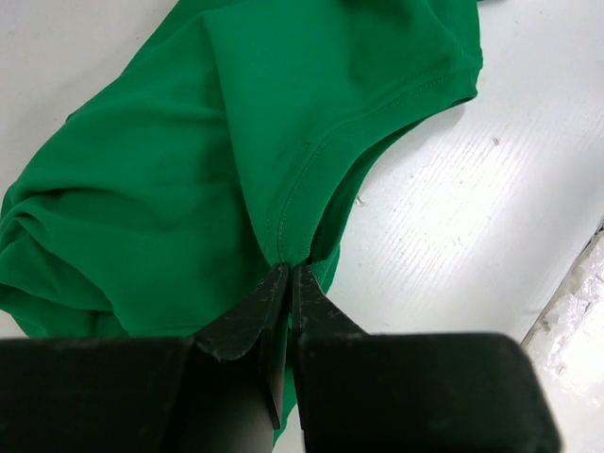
Tell me the distance from the viewpoint to the spot at [444, 43]. In millimeters, please. Number only. 246
Now determine: the spot at [448, 191] or the spot at [131, 94], which is farther from the camera? spot at [448, 191]
Estimate the true distance between the spot at [448, 191] and the spot at [184, 86]. In millimeters, please. Number only. 210
From the camera, how far is the spot at [61, 193] (millimeters)? Number only. 223
